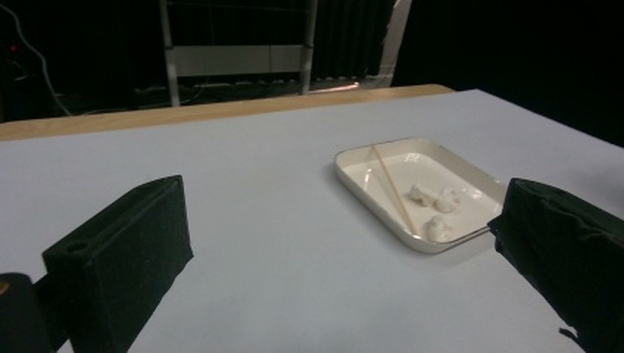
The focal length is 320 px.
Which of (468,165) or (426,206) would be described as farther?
(468,165)

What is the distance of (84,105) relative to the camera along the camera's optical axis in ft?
5.176

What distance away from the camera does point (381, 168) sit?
36.1 cm

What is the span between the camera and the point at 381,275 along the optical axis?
0.237 m

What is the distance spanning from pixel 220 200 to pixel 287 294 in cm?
11.4

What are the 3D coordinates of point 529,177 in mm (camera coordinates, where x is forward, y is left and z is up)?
(386, -264, 0)

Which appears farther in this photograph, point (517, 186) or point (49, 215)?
point (49, 215)

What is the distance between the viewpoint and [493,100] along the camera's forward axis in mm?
618

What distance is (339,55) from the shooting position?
7.913 feet

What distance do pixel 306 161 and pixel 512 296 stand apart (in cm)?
22.6

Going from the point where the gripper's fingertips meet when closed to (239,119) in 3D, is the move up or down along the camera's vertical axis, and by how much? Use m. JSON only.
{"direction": "up", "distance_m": 0.084}

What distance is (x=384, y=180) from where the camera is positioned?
0.343m

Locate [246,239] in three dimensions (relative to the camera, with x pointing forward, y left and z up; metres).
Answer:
(0.253, 0.052, -0.049)

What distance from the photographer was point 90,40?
1.410 meters

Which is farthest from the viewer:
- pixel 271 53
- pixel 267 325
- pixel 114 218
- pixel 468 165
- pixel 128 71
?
pixel 271 53

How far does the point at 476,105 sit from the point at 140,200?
2.071 feet

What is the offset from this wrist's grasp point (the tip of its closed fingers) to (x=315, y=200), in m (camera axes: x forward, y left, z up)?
(0.189, 0.006, -0.015)

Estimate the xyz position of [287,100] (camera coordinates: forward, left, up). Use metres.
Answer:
(0.553, 0.042, 0.132)

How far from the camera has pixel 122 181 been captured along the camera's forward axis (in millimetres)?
293

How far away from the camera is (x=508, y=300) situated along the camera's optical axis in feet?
0.759

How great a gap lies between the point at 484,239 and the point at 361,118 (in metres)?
0.253

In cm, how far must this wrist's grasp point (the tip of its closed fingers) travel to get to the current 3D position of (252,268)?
14.1

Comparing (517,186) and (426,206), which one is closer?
(517,186)

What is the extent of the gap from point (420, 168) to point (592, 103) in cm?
75.4

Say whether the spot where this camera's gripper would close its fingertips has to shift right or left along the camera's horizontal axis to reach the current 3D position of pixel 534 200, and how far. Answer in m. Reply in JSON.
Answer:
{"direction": "right", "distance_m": 0.043}

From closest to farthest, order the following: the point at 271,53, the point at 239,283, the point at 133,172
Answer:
the point at 239,283
the point at 133,172
the point at 271,53

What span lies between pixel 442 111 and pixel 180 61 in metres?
1.464
